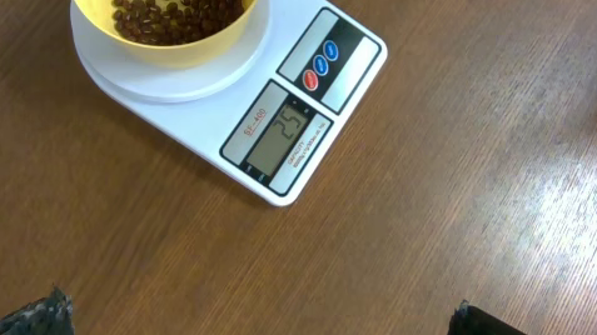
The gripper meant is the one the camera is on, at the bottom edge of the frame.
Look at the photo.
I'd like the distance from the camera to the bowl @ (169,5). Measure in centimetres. 27.9cm
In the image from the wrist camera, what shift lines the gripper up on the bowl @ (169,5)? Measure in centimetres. left by 6.6cm; up by 5.8cm
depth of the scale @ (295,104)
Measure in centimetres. 29.2cm
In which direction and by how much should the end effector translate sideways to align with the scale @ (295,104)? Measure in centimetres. right by 2.2cm
